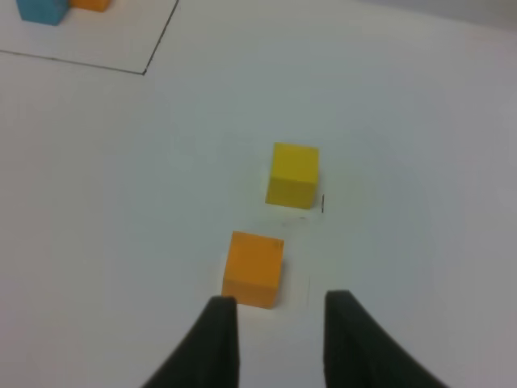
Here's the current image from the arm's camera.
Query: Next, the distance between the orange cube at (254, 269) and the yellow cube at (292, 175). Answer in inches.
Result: Approx. 3.8 inches
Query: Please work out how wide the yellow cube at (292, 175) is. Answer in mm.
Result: Approx. 41 millimeters
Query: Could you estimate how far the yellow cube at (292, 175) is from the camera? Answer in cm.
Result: Approx. 41.0 centimeters
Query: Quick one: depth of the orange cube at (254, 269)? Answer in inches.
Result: Approx. 13.9 inches
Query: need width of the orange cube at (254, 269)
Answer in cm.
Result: Approx. 4.1 centimeters
